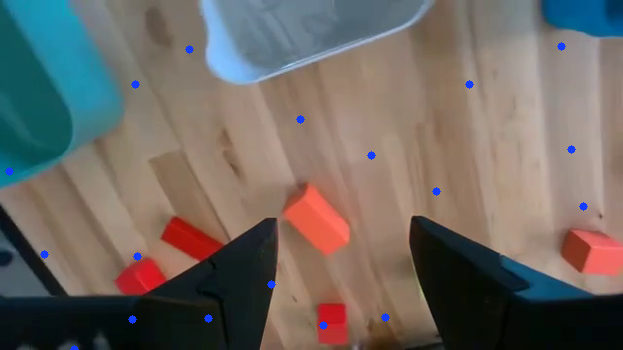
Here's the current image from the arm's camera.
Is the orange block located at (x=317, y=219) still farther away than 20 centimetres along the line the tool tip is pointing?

No.

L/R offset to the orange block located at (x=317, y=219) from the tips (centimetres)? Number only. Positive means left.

1.0

